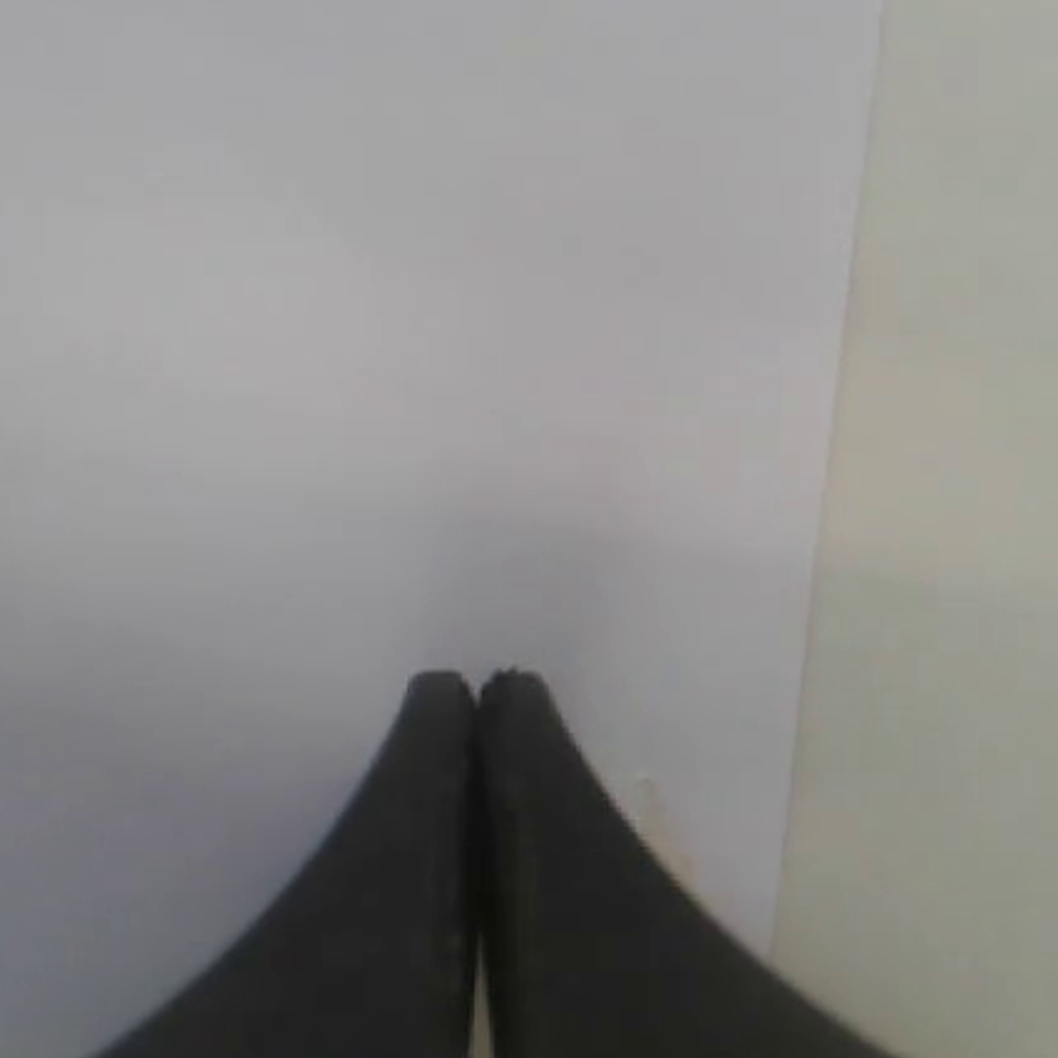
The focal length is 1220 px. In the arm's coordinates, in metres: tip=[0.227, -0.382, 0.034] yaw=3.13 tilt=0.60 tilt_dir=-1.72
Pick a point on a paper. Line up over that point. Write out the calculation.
Paper: pixel (165, 274)
Where the gripper would land: (460, 762)
Gap right in the picture: about -0.036 m
Gap up in the picture: about 0.058 m
Picture right, in the arm's axes = (cos(yaw), sin(yaw)) = (cos(3.13), sin(3.13)) = (-1.000, 0.012)
Picture up, in the arm's axes = (-sin(yaw), cos(yaw)) = (-0.012, -1.000)
Move = gap right * picture right + gap up * picture up = -0.036 * (-1.000, 0.012) + 0.058 * (-0.012, -1.000) = (0.035, -0.058) m
Goal = tip + move = (0.227, -0.382) + (0.035, -0.058) = (0.262, -0.440) m
Length of the move = sqrt(0.035^2 + (-0.058)^2) = 0.068 m
Lined up before moving (within 0.02 m)? 0.068 >= 0.02, so no
